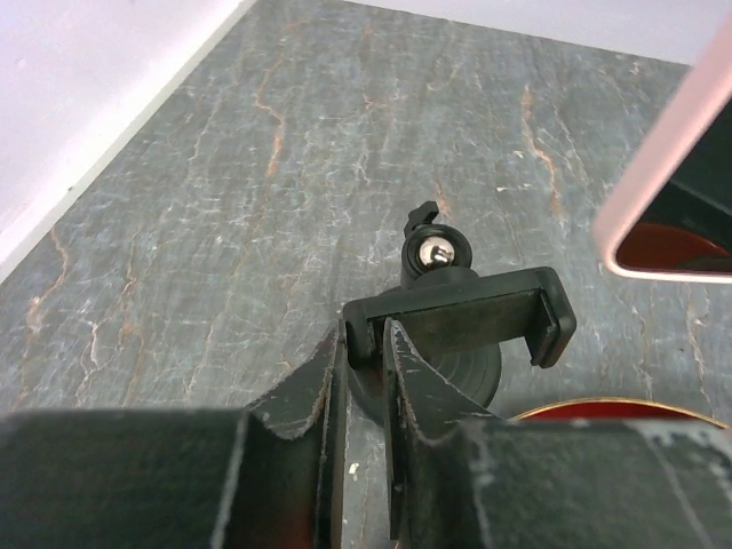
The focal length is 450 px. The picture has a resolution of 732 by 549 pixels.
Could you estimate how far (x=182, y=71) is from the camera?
0.522 m

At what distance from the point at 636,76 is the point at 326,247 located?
0.378 m

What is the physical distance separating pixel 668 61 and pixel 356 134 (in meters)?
0.347

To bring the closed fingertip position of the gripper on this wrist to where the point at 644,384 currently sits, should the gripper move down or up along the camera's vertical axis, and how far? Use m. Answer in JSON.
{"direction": "down", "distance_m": 0.059}

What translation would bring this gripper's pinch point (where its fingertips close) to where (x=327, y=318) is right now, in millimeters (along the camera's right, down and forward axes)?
(-34, 15, 207)

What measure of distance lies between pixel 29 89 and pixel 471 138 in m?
0.411

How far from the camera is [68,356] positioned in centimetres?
35.4

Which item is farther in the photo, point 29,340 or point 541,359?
point 29,340

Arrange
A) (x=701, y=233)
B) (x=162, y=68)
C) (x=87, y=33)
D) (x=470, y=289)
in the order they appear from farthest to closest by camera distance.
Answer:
(x=162, y=68) → (x=87, y=33) → (x=470, y=289) → (x=701, y=233)

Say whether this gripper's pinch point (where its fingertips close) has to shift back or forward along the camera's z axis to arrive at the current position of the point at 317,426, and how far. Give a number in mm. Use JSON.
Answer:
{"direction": "back", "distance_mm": 78}

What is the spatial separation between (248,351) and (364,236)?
13.6cm

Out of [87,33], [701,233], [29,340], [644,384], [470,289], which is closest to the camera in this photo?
[701,233]

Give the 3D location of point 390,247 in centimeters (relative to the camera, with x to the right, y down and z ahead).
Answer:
(1.5, -2.4, 38.4)

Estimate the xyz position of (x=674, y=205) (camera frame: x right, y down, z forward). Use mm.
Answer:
(72, -17, 107)

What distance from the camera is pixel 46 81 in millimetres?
412

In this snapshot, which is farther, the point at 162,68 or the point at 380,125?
the point at 162,68

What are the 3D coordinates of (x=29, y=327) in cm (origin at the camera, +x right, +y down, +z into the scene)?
(-28.6, 4.3, 36.8)

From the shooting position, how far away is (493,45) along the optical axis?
1.666 feet

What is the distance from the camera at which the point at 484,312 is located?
0.152 meters

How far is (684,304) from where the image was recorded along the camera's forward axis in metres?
0.343

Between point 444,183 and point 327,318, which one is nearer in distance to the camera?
point 327,318

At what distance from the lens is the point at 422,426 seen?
2.75 inches

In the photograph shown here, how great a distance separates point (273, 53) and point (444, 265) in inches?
18.15

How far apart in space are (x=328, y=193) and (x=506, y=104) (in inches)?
8.23

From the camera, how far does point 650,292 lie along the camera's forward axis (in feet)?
1.146

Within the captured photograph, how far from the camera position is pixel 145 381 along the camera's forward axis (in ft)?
1.115

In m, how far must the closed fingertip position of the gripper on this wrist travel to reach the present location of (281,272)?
0.243
